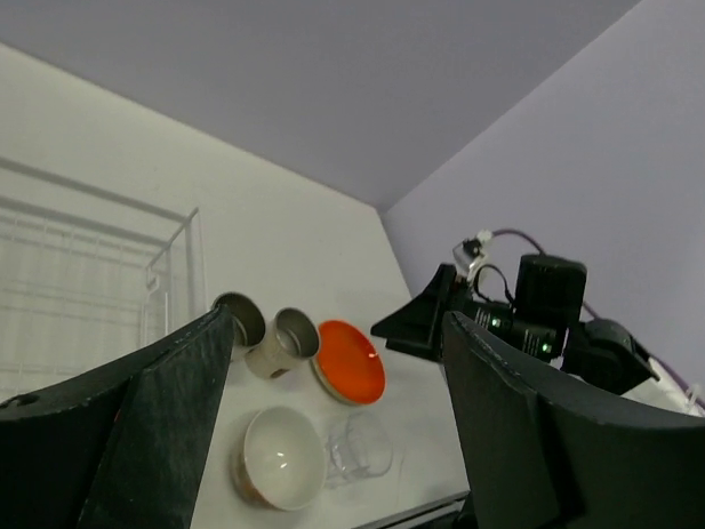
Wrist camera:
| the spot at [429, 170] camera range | 113 cm. |
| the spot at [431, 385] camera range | 91 cm. |
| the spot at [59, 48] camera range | 65 cm. |
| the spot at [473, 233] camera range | 103 cm. |
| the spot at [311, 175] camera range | 102 cm. |
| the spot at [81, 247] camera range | 54 cm. |
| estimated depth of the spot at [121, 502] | 8 cm. |
